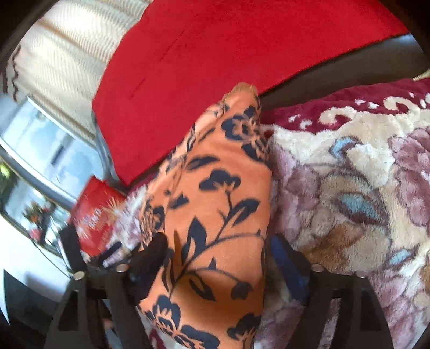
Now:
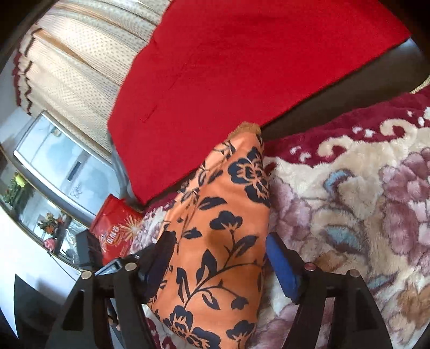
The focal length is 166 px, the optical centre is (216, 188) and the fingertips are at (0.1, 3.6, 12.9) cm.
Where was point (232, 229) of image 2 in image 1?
[228, 190]
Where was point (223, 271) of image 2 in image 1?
[215, 245]
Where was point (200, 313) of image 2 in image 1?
[188, 306]
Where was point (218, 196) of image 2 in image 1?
[209, 153]
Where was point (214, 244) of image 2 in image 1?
[204, 210]
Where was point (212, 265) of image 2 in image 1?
[200, 238]
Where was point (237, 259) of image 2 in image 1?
[235, 228]
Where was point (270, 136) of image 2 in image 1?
[265, 107]
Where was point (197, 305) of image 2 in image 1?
[184, 294]
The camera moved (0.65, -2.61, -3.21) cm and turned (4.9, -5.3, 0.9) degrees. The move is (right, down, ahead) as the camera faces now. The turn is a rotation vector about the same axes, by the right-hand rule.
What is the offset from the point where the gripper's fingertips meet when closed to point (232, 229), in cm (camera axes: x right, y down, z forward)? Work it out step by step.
Same point in image 1: (228, 190)
Lens distortion: small
With the camera's turn undone = (228, 190) rotated by (-4.9, 5.3, -0.9) degrees = (244, 204)
Disparity in y = 204 - 229 = -25 px
Pixels from centre = 204 - 188 = 16 px
Depth = (focal length × move down - pixels from centre × move ahead) / disparity = (166 × (-2.61) - 16 × (-3.21)) / (-25) = (-433.26 - (-51.36)) / (-25) = -381.9 / (-25) = 15.3 cm
Right of the camera ≈ 1.5 cm
Down from the camera ≈ 4.0 cm
From the fingertips = (right, down, depth) - fingertips = (1.5, 4.0, 15.3) - (0.1, 3.6, 12.9) = (1.4, 0.4, 2.4) cm
Would closing now pinch that exact spot? no
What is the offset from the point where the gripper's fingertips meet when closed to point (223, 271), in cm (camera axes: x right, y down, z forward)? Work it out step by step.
Same point in image 1: (215, 245)
Lens distortion: small
With the camera's turn undone = (215, 245) rotated by (-4.9, 5.3, -0.9) degrees = (232, 262)
Disparity in x = 232 - 223 = 9 px, too small to triangulate
Estimated depth ≈ 13.5 cm
Right of the camera ≈ 0.6 cm
Down from the camera ≈ 7.5 cm
From the fingertips = (right, down, depth) - fingertips = (0.6, 7.5, 13.5) - (0.1, 3.6, 12.9) = (0.5, 3.9, 0.6) cm
Would closing now pinch that exact spot? no
